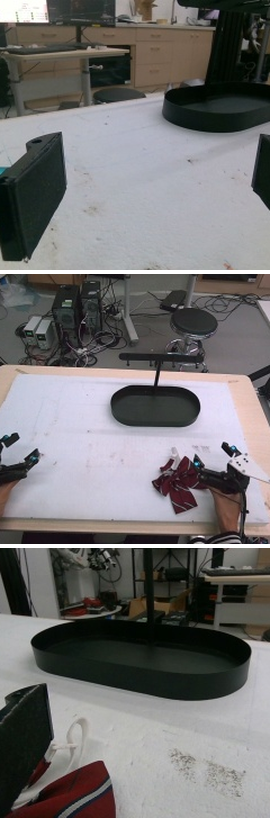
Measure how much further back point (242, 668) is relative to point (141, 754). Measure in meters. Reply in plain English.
About 0.063 m.
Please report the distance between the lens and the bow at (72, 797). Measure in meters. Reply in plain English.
It's roughly 0.132 m from the lens.
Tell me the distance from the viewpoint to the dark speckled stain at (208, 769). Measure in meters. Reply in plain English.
About 0.165 m from the camera.
